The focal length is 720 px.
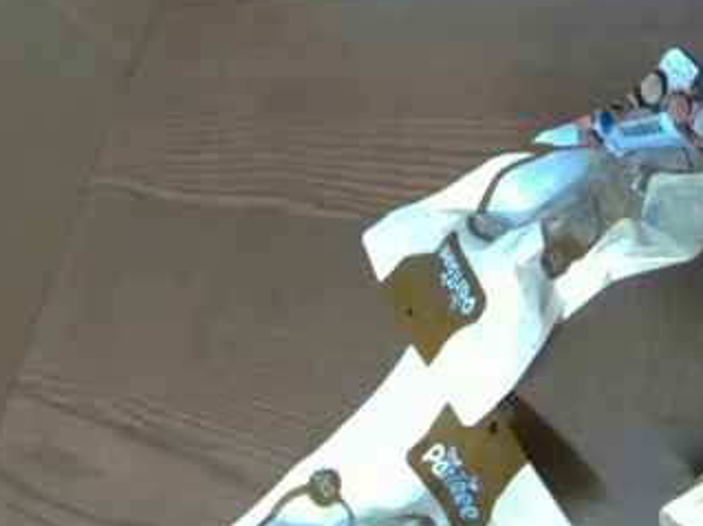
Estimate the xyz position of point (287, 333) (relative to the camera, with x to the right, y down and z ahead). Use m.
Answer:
(-0.046, 0.049, 0.501)

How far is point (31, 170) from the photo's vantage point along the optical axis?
601mm

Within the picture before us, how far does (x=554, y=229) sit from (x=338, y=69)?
0.819 feet

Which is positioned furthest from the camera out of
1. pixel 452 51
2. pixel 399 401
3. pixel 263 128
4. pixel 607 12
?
pixel 263 128

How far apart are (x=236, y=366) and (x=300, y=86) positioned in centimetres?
23.1

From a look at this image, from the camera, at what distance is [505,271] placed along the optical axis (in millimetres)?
395

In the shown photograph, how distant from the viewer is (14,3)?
57.3cm

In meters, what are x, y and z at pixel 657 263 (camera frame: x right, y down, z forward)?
(0.168, 0.000, 0.403)

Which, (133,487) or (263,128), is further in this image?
(263,128)

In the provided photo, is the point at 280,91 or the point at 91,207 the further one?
the point at 91,207

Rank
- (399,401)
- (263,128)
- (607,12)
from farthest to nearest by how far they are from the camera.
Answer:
(263,128)
(607,12)
(399,401)

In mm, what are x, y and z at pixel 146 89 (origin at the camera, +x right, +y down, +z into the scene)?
(-193, -164, 662)

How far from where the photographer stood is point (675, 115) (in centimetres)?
42.0

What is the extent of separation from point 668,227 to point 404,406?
181 mm

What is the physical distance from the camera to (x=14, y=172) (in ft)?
1.928

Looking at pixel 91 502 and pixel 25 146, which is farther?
pixel 25 146

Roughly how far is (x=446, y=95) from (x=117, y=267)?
0.304m

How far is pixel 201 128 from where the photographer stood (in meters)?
0.612

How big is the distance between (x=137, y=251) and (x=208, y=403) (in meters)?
0.158

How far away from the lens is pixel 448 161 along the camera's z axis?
494 millimetres

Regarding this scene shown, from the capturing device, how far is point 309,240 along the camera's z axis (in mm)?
520

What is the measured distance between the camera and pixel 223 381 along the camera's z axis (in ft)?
1.675

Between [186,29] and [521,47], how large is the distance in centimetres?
32.8
